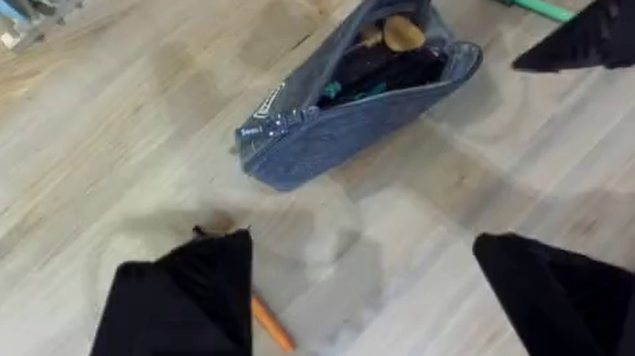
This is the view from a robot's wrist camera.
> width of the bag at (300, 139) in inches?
about 3.8 inches
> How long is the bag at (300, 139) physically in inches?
about 9.4 inches
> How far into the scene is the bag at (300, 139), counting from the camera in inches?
about 15.9 inches
